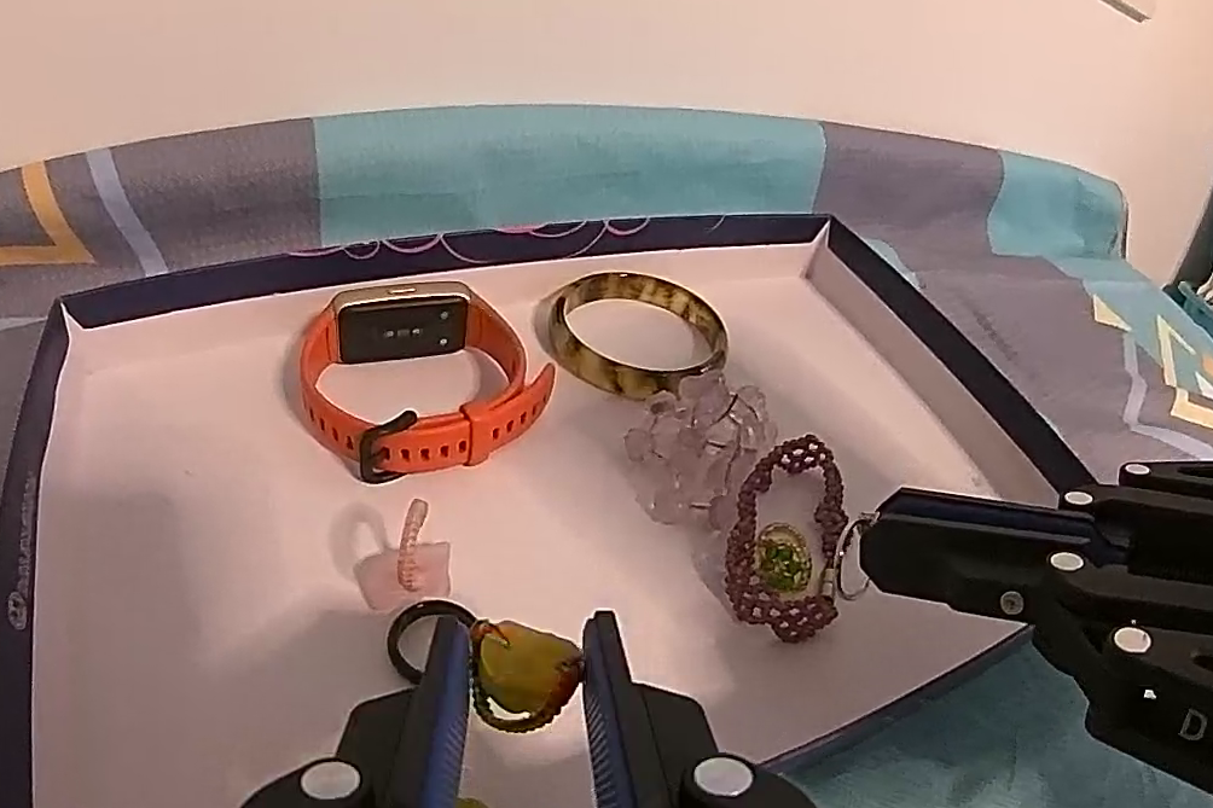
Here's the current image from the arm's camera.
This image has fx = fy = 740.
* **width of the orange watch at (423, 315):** 67 millimetres.
